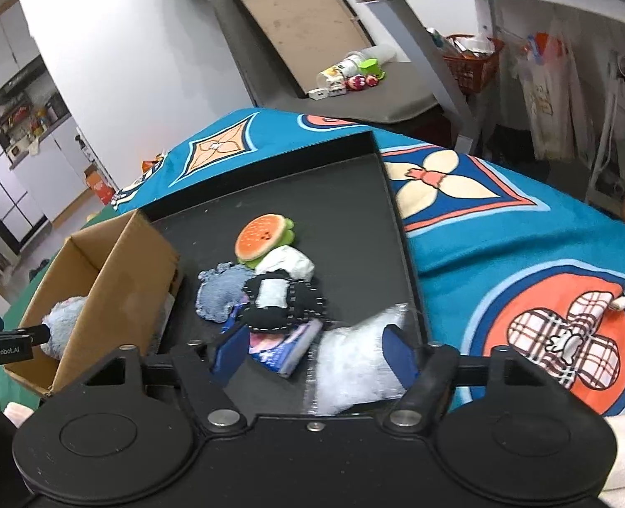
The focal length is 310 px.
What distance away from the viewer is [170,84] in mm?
1344

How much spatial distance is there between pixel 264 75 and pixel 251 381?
2.564 ft

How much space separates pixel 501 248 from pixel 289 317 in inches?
7.34

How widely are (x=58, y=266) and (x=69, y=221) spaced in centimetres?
255.1

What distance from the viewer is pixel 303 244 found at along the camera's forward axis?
0.312 meters

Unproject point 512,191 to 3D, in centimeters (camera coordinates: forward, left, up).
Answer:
(27.2, -21.1, 6.6)

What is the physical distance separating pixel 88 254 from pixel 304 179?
1.009 ft

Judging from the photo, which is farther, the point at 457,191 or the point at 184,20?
the point at 184,20

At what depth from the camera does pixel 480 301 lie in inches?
8.58

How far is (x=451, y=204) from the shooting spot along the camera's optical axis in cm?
29.1

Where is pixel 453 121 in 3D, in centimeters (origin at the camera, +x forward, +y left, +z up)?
(57.8, -30.6, 28.7)

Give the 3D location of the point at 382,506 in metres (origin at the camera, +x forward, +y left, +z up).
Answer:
(0.034, -0.010, -0.038)

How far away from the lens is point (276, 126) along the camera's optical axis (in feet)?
1.794

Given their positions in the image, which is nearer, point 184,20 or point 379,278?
point 379,278

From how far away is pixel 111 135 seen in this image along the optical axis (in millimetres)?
1297

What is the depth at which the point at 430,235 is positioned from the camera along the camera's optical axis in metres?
0.276

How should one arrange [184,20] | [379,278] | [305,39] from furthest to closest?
[184,20] → [305,39] → [379,278]

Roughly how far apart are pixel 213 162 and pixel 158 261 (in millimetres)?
324

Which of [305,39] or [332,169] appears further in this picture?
[305,39]

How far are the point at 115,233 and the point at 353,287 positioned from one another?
0.264 m

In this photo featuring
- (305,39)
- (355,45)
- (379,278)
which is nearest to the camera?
(379,278)

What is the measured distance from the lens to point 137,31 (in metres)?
1.069

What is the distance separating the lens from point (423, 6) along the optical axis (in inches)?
23.93
